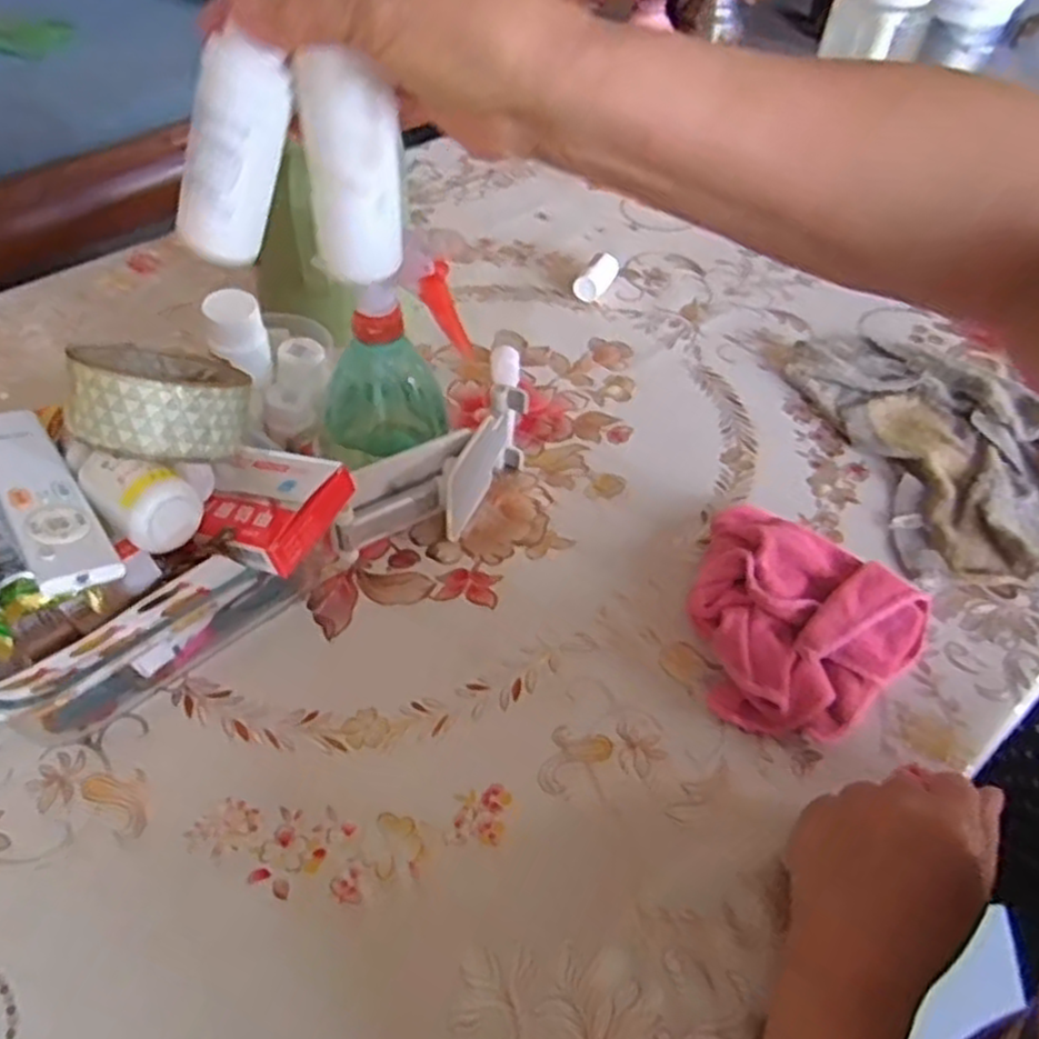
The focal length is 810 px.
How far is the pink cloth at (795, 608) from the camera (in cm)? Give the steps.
Opposite edges: (705, 549), (918, 656)
Physical span: about 14.4 cm
Span in the image = sqrt((918 - 705)^2 + (656 - 549)^2) = 238 px
Depth = focal length * physical span / span in the image = 810 * 14.4 / 238 = 49.0 cm
